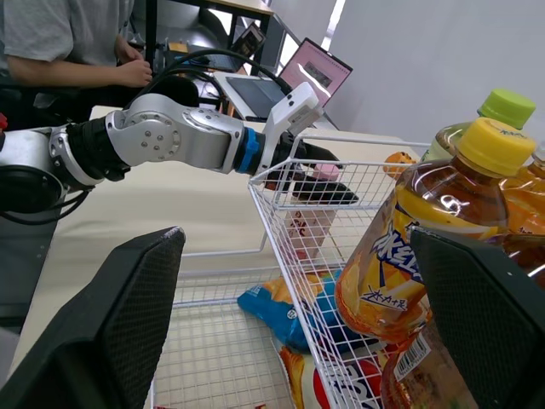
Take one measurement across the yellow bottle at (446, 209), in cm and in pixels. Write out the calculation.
Actual size ≈ 14.9 cm
Edge pixels: (344, 322), (518, 131)
Size in pixels = √((518 − 344)² + (322 − 131)²) = 258 px
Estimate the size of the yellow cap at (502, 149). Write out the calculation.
Actual size ≈ 2.8 cm
Edge pixels: (467, 130), (524, 162)
Size in pixels = √((524 − 467)² + (162 − 130)²) = 65 px
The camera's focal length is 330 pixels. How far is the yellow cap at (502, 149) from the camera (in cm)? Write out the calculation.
Depth = focal length × actual size / size in pixels = 330 × 2.8 / 65 = 14.2 cm
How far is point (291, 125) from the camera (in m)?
0.334
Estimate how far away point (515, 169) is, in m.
0.154
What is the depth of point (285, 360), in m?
0.301
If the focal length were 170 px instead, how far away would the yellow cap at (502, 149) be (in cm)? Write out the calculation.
Depth = focal length × actual size / size in pixels = 170 × 2.8 / 65 = 7.3 cm
